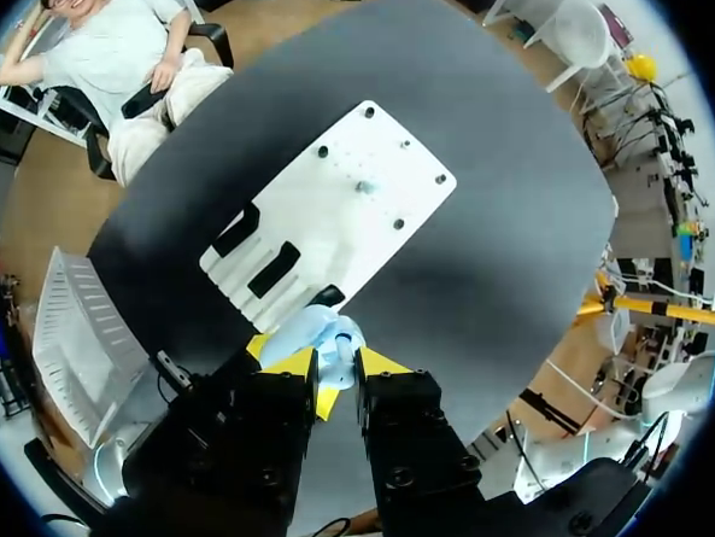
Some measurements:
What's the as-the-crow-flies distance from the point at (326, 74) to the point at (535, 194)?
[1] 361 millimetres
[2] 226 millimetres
1

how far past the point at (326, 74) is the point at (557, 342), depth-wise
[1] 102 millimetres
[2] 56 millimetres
2

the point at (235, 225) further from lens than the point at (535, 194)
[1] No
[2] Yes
1

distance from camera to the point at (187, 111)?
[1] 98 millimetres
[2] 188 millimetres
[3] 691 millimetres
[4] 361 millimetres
4

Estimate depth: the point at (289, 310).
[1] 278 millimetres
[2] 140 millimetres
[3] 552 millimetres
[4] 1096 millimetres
1

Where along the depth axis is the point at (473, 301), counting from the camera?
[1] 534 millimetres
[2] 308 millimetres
2

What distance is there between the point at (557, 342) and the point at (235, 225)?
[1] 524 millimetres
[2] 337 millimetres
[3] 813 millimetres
1

